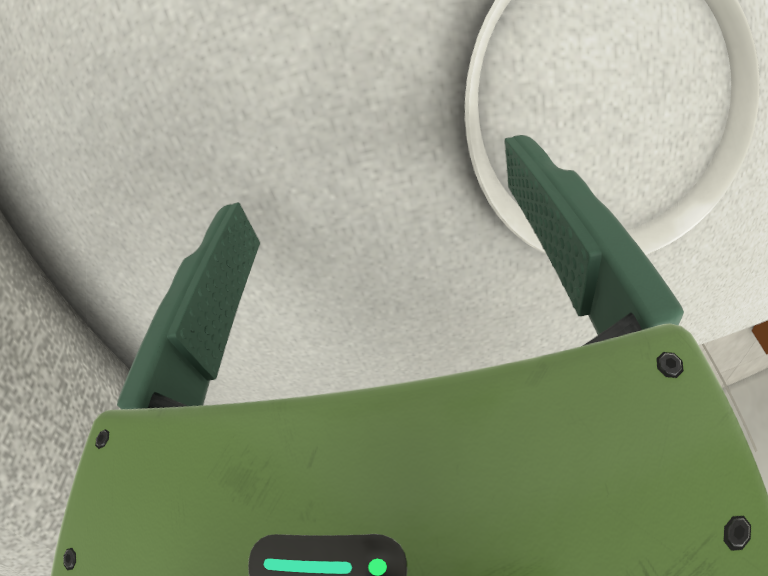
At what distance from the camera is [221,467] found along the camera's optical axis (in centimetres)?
4.6

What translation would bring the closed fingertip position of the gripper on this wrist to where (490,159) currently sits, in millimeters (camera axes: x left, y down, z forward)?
(-56, -25, 30)

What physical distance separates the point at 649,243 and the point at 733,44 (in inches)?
5.23

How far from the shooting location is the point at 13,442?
0.13m

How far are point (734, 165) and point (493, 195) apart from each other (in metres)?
0.16

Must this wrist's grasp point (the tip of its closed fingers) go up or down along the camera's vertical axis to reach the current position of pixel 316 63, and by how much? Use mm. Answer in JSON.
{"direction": "up", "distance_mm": 58}

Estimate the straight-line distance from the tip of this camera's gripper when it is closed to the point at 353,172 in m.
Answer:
0.04

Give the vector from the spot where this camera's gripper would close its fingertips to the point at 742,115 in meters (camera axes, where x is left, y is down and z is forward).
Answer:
(-0.209, -0.061, -0.011)

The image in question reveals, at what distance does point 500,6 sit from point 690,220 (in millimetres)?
171

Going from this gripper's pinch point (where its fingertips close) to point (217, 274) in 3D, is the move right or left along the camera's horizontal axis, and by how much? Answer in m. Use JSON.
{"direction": "left", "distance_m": 0.051}

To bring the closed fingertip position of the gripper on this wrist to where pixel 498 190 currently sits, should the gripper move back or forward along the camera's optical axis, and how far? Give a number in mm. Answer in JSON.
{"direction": "forward", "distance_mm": 35}

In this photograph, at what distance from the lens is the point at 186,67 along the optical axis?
0.13 metres

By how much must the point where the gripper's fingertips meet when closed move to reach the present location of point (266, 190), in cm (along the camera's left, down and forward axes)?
(5.5, -1.2, 3.9)

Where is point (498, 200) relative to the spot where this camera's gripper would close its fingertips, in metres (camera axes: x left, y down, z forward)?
(-0.059, -0.005, 0.032)

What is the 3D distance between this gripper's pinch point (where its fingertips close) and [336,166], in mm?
42

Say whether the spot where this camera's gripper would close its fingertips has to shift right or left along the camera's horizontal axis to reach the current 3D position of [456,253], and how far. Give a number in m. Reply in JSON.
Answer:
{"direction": "right", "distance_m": 0.045}

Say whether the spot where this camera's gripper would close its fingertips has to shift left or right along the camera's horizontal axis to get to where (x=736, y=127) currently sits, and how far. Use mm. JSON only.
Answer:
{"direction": "right", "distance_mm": 209}

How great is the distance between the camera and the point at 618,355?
0.144 ft

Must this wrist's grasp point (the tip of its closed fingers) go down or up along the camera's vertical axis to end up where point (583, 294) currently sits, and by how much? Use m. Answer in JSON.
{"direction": "down", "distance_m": 0.039}

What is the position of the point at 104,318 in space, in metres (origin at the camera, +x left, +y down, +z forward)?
(0.222, 0.024, 0.244)
